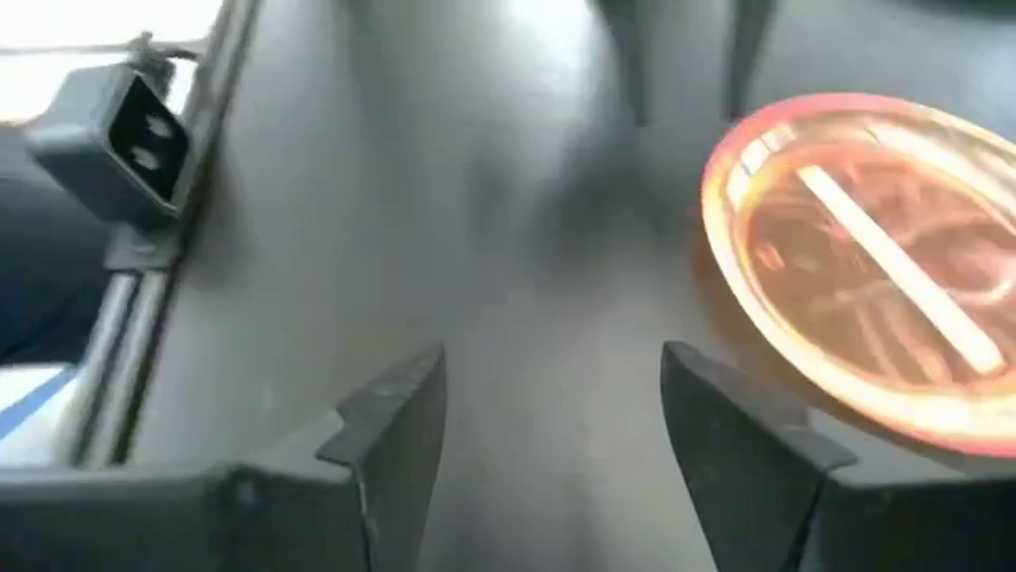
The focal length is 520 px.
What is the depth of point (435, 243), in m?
0.214
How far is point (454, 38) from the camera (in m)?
0.278
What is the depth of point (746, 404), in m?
0.076
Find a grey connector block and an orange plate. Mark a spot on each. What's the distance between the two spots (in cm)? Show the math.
Grey connector block: at (119, 134), depth ≈ 18.0 cm
Orange plate: at (873, 302), depth ≈ 19.3 cm
Offset in the image plane ≈ 28.2 cm
Depth offset = 19.3 − 18.0 = 1.3 cm
Straight-line distance = √(offset in the image plane² + depth offset²) = √(28.2² + 1.3²) = 28.2 cm
